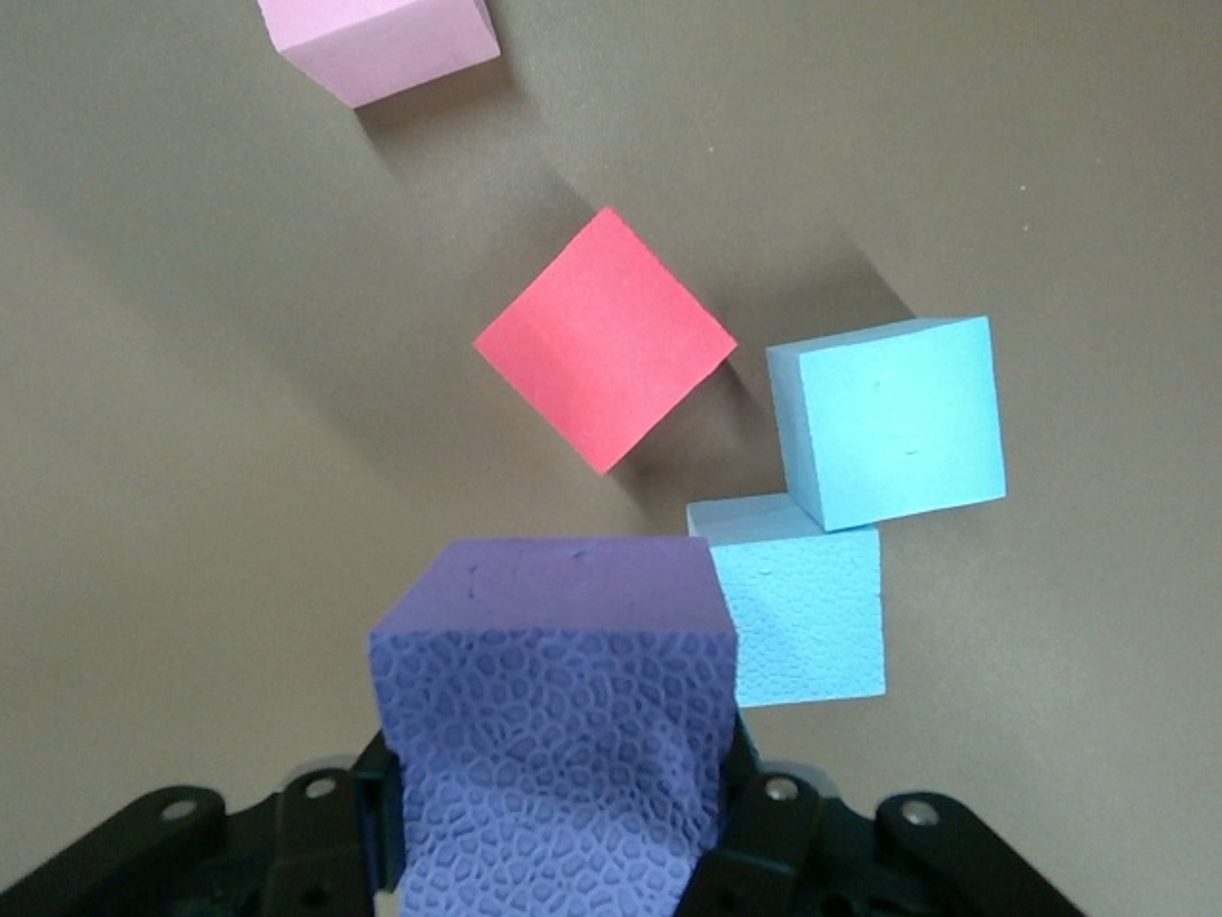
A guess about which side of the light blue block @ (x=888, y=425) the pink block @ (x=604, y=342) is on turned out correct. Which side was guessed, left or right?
left
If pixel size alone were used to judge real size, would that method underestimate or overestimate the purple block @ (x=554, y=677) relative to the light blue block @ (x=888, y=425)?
overestimate
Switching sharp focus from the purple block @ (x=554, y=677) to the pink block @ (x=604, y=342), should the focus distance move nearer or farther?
farther
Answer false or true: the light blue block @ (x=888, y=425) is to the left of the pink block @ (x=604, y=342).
false
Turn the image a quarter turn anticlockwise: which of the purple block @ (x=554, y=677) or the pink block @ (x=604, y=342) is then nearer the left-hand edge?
the pink block
